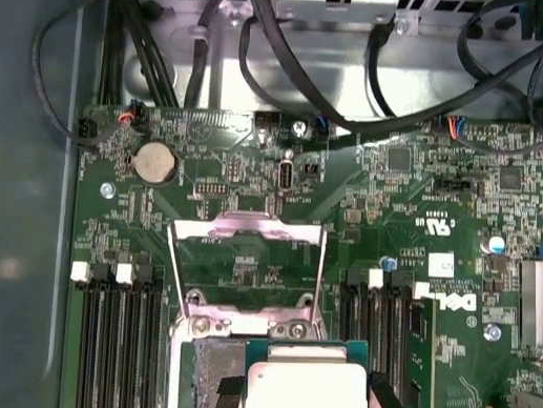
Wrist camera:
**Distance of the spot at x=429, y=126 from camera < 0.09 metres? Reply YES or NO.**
NO

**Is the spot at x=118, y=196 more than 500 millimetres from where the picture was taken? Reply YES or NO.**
NO

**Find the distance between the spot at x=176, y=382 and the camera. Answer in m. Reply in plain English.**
Relative to the camera, the spot at x=176, y=382 sits at a depth of 0.198 metres.

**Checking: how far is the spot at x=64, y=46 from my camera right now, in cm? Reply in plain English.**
The camera is separated from the spot at x=64, y=46 by 20.1 centimetres.

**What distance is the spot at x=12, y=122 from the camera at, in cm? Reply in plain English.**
The spot at x=12, y=122 has a depth from the camera of 16.5 centimetres.

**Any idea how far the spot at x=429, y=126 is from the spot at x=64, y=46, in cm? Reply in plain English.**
As the crow flies, the spot at x=429, y=126 to the spot at x=64, y=46 is 18.3 centimetres.

